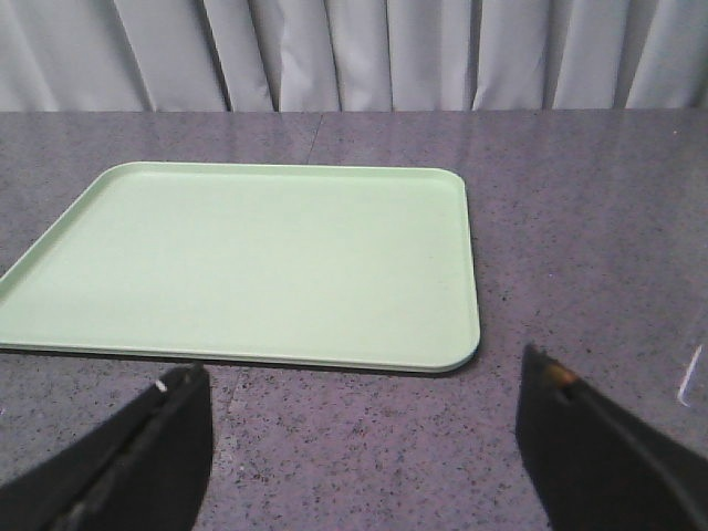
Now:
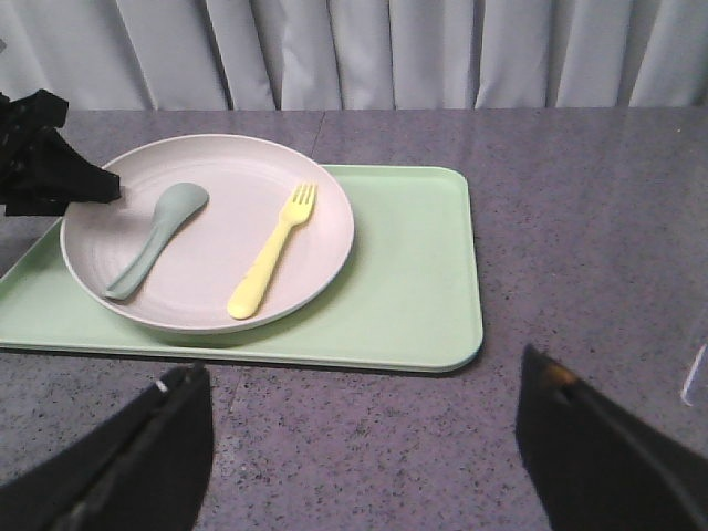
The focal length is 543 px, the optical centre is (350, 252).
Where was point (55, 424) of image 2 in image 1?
[54, 424]
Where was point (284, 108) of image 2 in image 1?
[283, 110]
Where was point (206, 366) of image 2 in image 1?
[205, 367]
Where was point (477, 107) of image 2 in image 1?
[474, 109]
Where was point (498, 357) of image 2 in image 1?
[495, 357]
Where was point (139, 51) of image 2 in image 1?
[138, 52]
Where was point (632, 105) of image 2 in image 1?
[628, 107]
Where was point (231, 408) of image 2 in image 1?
[230, 408]
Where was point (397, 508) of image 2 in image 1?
[394, 507]
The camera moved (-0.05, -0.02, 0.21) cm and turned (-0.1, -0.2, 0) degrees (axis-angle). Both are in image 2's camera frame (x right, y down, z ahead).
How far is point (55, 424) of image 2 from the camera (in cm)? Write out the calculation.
Same point in image 1: (54, 424)
Lens distortion: small
With the camera's turn undone = (54, 424) rotated by (0.1, 0.2, 0) degrees = (57, 423)
Shift in x = 57 - 55 = 2 px, too small to triangulate
Depth ~ 34.3 cm
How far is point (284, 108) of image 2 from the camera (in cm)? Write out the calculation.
Same point in image 1: (283, 110)
Lens distortion: small
With the camera's turn undone = (283, 110) rotated by (0.1, 0.2, 0) degrees = (285, 109)
Shift in x = 285 - 284 = 1 px, too small to triangulate
Depth ~ 73.7 cm
